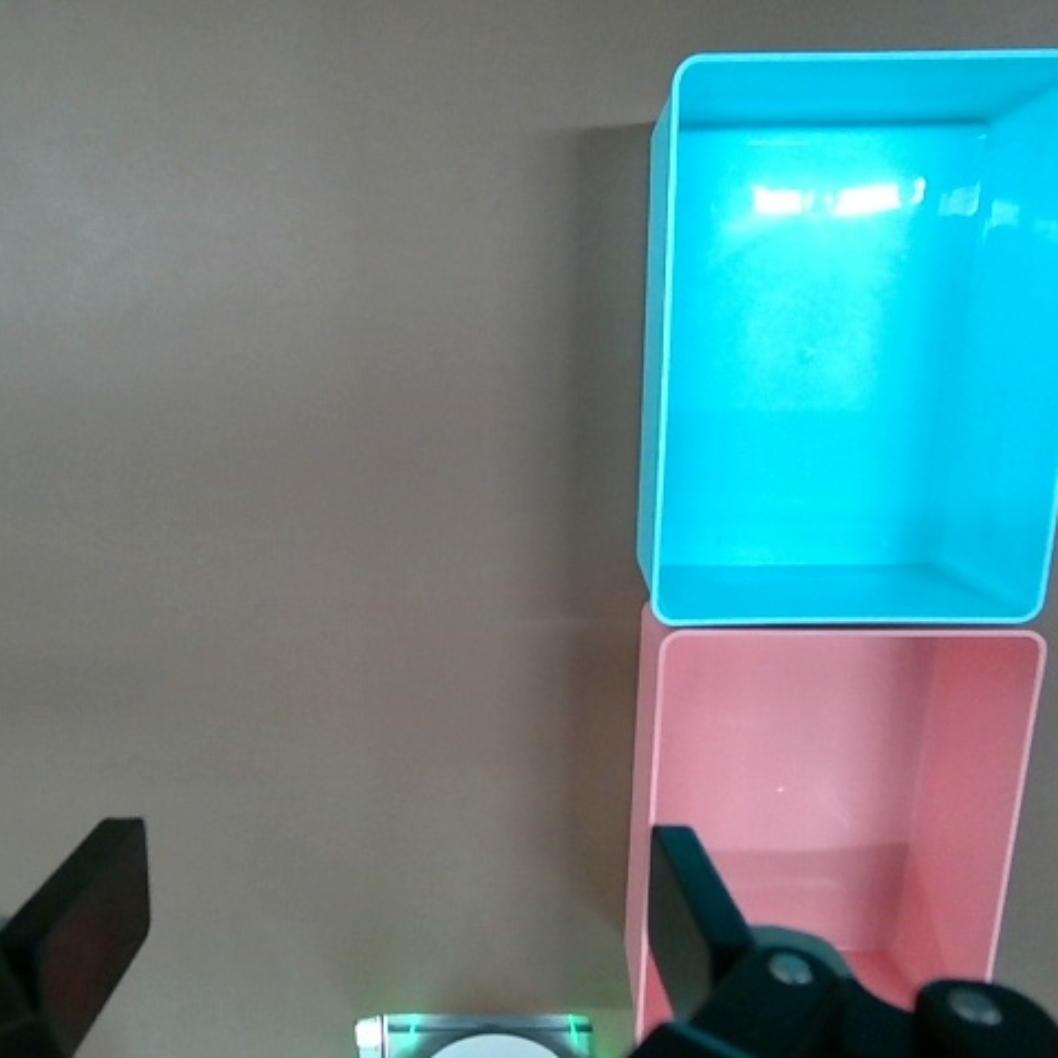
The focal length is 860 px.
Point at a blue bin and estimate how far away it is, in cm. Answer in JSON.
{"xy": [876, 221], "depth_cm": 56.0}
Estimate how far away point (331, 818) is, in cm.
66.8
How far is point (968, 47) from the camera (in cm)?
53.5
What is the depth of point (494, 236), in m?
0.566
